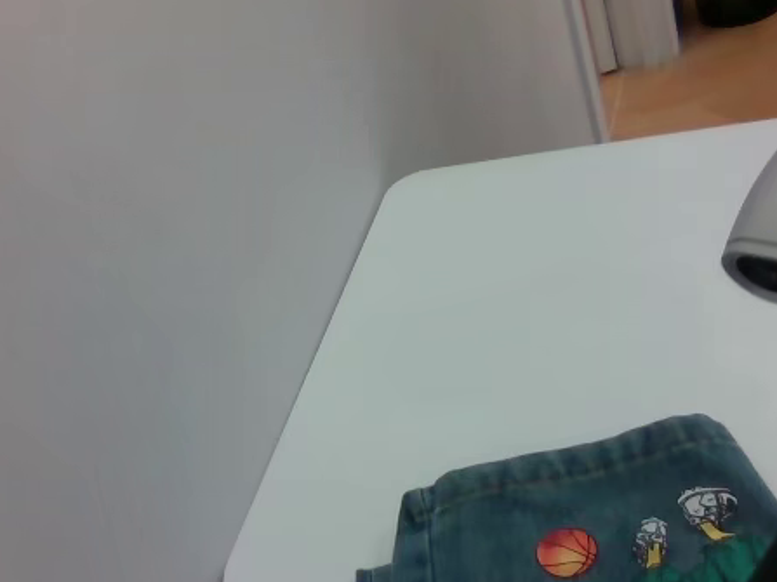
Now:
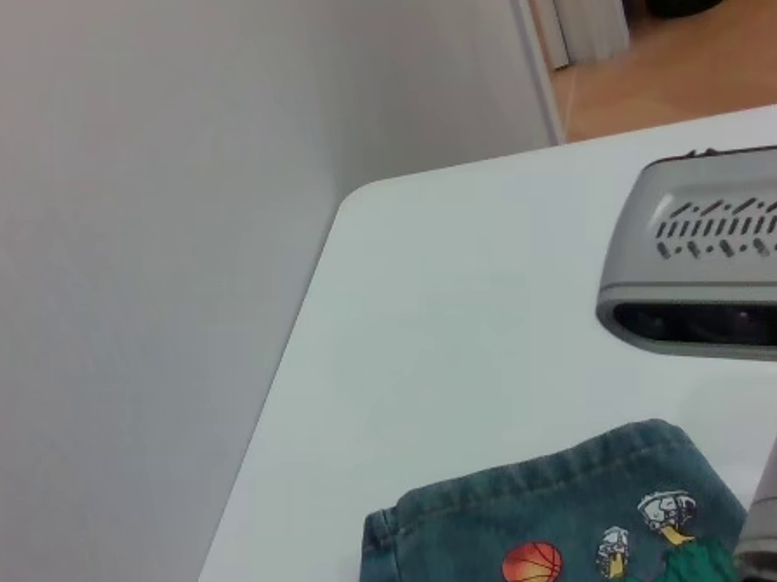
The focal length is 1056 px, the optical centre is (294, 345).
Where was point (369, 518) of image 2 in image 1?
[406, 495]
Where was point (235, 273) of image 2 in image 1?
[282, 251]
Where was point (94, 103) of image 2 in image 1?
[157, 72]
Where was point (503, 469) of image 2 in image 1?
[543, 455]
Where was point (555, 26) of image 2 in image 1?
[604, 30]
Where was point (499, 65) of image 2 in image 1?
[549, 63]
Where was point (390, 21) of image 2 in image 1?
[445, 12]
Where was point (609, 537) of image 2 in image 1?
[647, 527]
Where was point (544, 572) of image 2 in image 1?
[579, 559]
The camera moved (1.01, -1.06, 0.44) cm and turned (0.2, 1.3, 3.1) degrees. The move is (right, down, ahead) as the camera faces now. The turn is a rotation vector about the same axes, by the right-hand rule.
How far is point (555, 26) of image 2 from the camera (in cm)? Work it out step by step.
In image 1: (604, 30)
Lens distortion: small
Corrected for the turn = (604, 30) rotated by (-0.2, -1.3, -3.1) degrees = (561, 20)
Disparity in x = 561 - 555 = 6 px, too small to triangulate
Depth by eye ≈ 203.5 cm
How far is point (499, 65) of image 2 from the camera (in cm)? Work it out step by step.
In image 1: (549, 63)
Lens distortion: small
Corrected for the turn = (549, 63) rotated by (-0.2, -1.3, -3.1) degrees = (508, 56)
Disparity in x = 508 - 499 = 9 px, too small to triangulate
Depth by eye ≈ 124.9 cm
